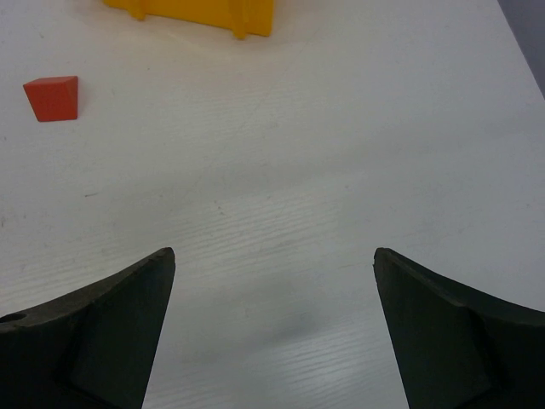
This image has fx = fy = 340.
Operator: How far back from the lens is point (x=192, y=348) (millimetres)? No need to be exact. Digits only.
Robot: 227
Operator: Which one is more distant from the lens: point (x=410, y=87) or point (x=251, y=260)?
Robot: point (x=410, y=87)
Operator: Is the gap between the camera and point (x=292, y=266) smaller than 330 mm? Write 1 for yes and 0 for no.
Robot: 1
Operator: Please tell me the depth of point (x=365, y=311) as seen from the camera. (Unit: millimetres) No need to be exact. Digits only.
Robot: 241
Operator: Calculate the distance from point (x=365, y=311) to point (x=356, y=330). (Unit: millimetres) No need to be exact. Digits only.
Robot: 15
